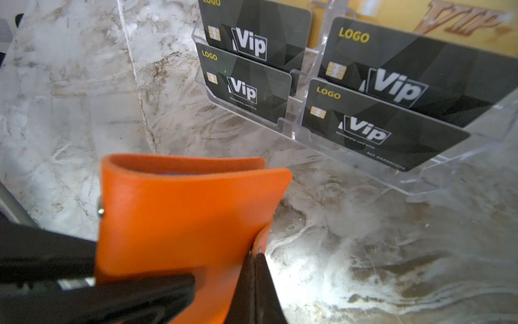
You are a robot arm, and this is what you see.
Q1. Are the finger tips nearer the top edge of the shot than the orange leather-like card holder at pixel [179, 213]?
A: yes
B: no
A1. B

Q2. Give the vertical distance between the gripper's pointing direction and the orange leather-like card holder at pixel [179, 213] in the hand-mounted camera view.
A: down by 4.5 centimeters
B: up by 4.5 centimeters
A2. B

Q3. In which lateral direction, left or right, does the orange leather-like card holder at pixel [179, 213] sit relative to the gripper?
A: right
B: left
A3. B

